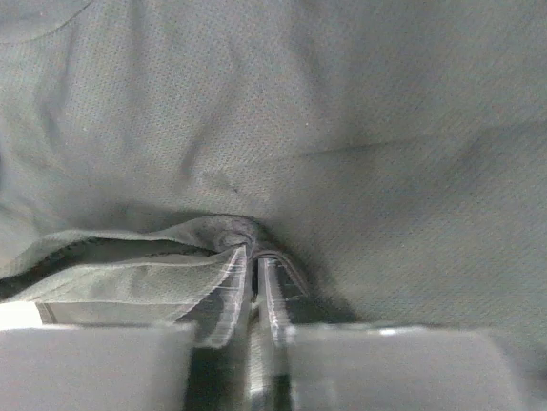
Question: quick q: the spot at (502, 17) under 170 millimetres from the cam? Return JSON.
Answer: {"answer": true}

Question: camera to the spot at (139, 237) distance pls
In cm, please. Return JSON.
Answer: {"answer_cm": 16.9}

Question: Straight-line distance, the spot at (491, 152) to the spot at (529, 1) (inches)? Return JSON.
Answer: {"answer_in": 1.6}

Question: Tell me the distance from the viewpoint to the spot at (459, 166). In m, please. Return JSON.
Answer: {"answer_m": 0.120}

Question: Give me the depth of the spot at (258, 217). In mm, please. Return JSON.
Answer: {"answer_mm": 148}

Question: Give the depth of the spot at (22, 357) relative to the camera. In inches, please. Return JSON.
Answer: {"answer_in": 1.2}

